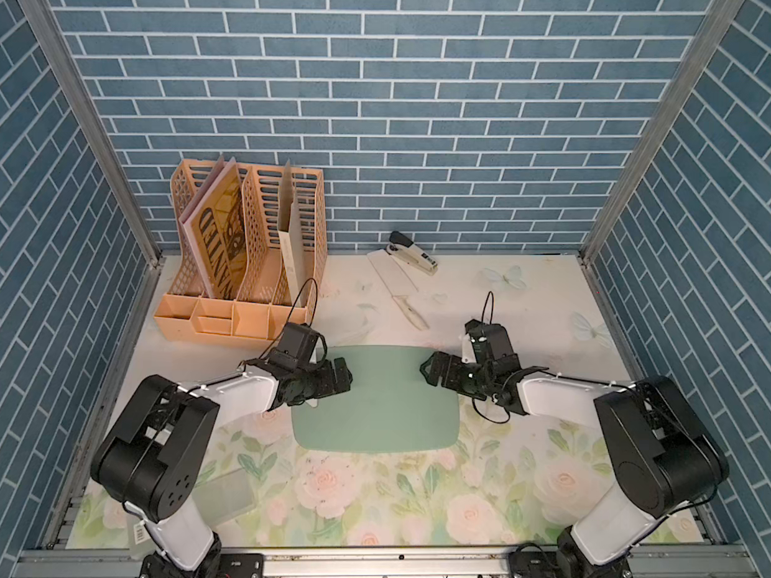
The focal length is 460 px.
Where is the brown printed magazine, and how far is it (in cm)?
(214, 223), 95.3 cm
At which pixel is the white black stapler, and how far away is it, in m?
(399, 246), 1.211 m
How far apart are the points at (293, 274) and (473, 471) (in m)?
0.52
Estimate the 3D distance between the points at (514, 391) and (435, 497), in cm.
28.1
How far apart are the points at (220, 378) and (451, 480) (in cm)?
50.3
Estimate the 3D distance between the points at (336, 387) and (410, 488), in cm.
23.1
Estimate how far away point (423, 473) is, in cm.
86.6
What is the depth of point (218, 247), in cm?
99.1
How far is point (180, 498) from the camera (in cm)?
48.9
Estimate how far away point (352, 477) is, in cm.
86.3
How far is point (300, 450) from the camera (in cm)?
89.4
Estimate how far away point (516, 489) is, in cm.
85.2
